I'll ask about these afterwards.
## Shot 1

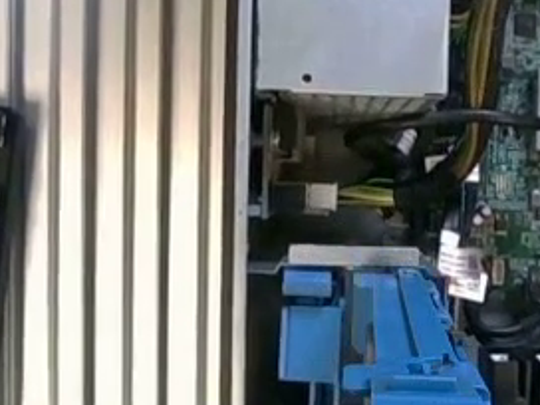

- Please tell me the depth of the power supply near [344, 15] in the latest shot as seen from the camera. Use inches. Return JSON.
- {"value_in": 10}
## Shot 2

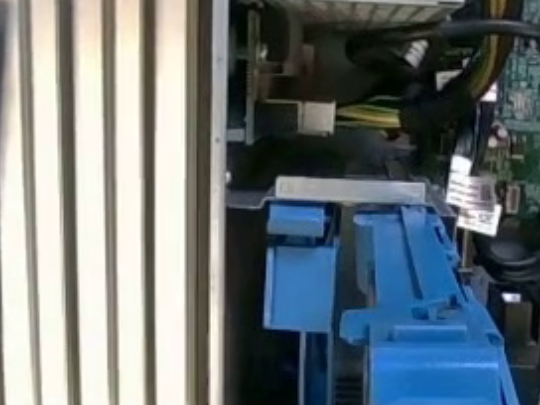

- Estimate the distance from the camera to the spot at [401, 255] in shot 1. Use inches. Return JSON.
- {"value_in": 10}
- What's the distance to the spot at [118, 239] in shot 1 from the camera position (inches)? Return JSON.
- {"value_in": 17}
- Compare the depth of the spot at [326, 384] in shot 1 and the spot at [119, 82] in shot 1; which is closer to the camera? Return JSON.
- {"value": "spot at [326, 384] in shot 1"}
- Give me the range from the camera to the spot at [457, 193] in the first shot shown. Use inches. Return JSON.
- {"value_in": 14}
